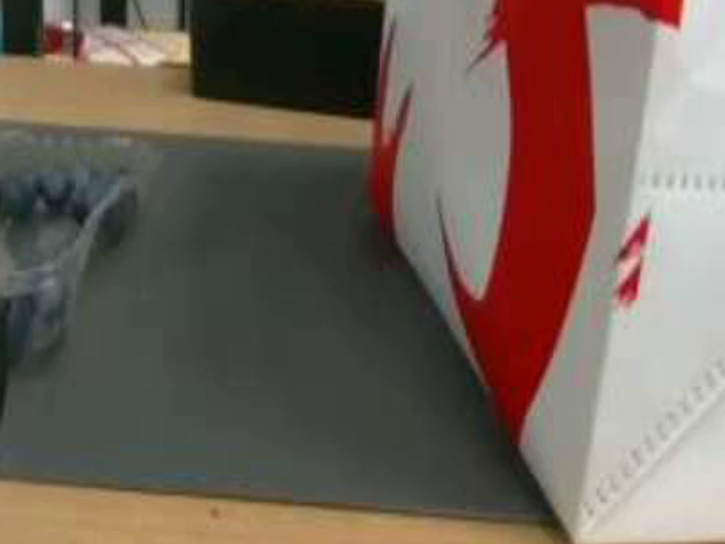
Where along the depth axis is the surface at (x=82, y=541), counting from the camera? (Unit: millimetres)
278 millimetres
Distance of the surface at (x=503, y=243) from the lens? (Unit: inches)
13.0 inches
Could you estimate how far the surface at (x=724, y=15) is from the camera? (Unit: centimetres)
25.3 centimetres
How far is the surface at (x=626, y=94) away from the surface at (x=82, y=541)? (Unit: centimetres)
19.8 centimetres
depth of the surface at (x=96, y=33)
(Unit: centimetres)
141.8 centimetres
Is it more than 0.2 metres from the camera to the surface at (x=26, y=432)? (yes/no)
Yes
